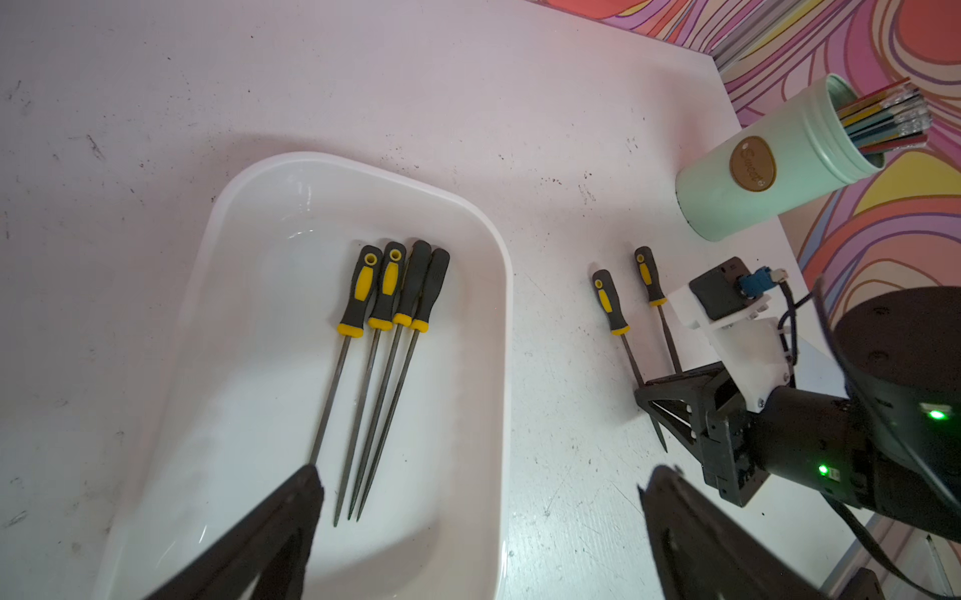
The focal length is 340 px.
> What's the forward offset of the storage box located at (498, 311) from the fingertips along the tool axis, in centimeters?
around 13.8 centimeters
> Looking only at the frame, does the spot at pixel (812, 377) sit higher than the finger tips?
yes
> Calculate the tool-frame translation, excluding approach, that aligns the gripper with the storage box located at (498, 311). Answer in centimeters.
right by 1.1 centimeters; down by 2.4 centimeters
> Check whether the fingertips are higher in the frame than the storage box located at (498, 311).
no
